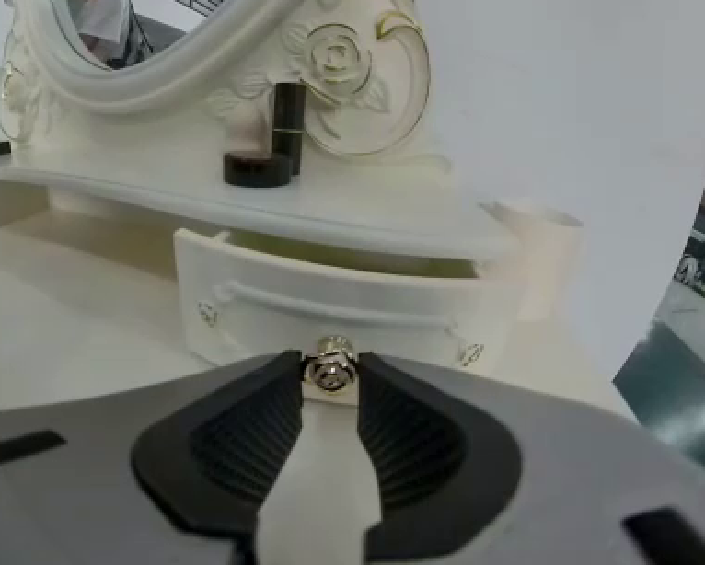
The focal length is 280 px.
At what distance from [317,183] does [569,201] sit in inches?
11.50

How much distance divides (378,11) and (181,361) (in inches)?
12.23

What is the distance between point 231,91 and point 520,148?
29.7cm

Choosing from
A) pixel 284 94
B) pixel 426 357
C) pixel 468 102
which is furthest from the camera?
pixel 468 102

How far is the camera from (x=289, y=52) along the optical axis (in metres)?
0.183

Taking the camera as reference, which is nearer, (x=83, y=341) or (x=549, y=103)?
(x=83, y=341)

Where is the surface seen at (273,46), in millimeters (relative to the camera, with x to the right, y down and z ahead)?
(-68, -206, 182)

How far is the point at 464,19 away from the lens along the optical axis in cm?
17.3

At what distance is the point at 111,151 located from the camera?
0.775 feet

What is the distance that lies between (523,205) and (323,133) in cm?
20.4

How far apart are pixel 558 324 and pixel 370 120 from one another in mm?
250

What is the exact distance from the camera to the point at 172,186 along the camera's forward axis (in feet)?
0.491

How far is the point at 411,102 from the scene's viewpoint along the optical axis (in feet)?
0.671

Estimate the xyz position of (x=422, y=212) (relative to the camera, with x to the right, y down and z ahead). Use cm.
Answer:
(4.5, -4.3, 16.9)

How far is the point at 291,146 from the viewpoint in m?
0.193

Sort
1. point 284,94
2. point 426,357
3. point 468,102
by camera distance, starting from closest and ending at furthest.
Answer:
point 426,357, point 284,94, point 468,102

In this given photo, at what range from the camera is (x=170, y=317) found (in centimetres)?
18.6

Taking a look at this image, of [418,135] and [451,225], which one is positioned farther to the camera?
[418,135]

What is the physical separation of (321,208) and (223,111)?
6.82 inches

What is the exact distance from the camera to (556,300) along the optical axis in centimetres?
22.7

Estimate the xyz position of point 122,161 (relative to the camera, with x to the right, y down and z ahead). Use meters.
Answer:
(-0.243, -0.118, 0.216)

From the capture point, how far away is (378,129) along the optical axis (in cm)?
22.2
